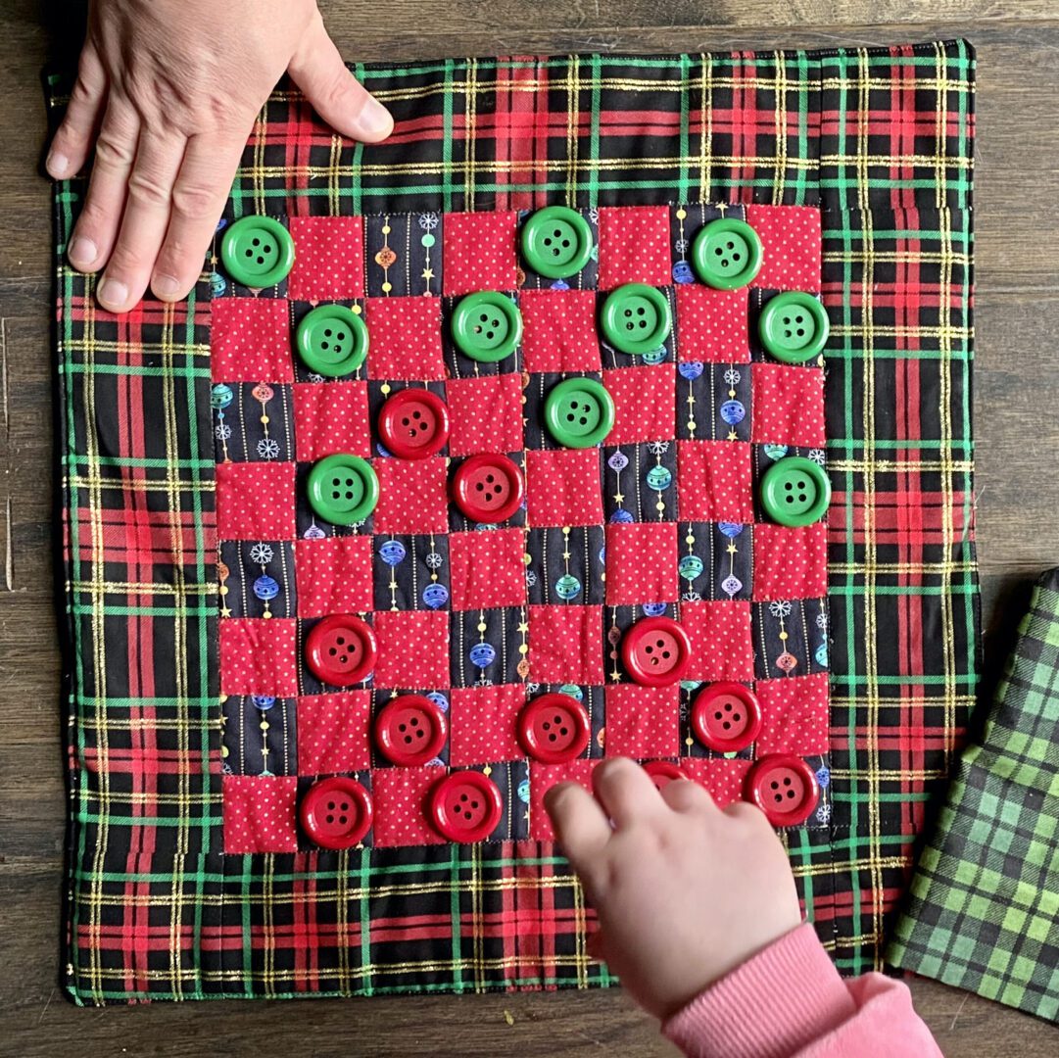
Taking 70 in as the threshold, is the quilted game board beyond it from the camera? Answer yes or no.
No.
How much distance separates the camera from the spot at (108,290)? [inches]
30.4 in.
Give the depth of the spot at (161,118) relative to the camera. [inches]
29.4 in.
